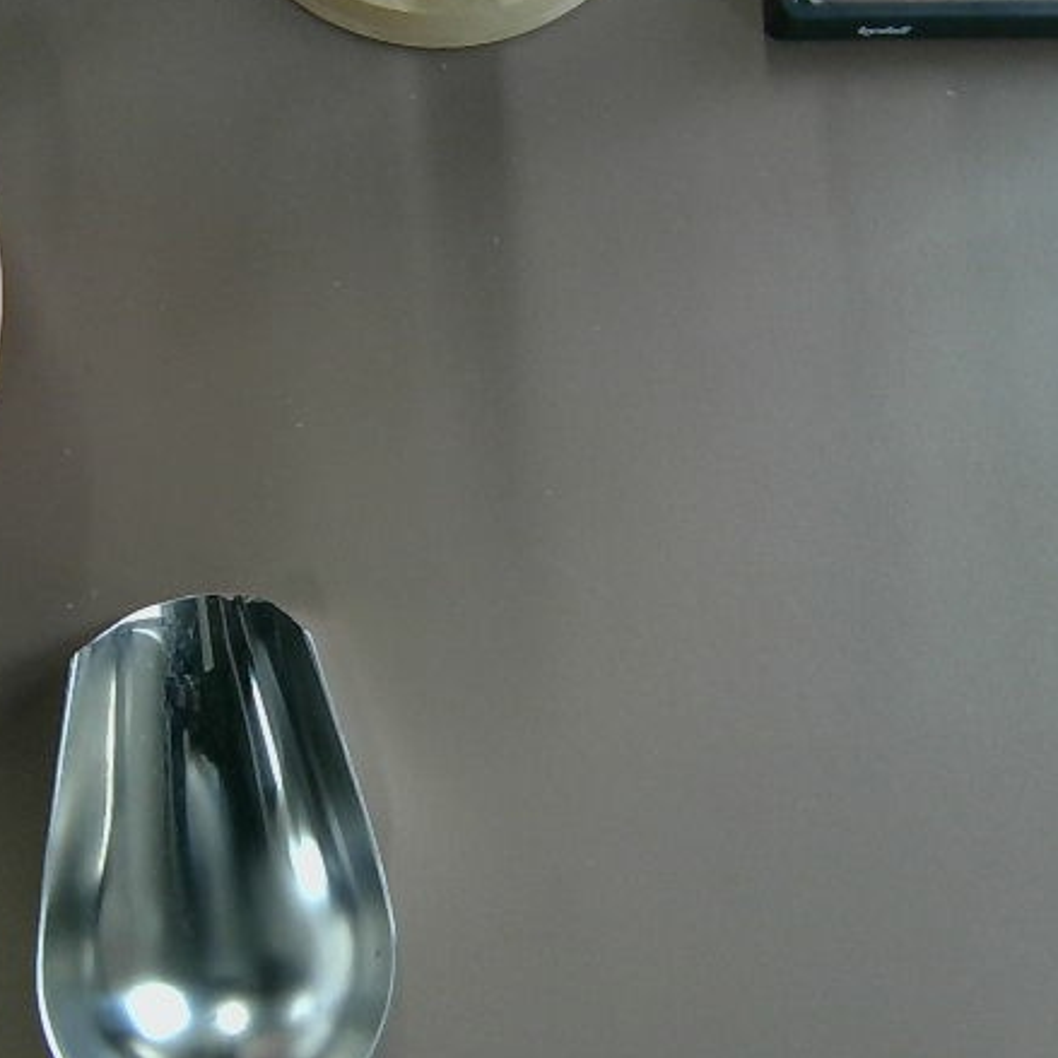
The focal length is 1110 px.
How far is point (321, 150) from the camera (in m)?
0.345
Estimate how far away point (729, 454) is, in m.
0.345
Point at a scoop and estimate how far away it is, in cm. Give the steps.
Pixel: (215, 943)
Edge pixels: (49, 838), (372, 838)
Span in the image = 372 − 49 = 323 px
Real span ≈ 9.0 cm
Depth = focal length × real span / span in the image = 1110 × 9.0 / 323 = 30.9 cm
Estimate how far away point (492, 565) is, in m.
0.344
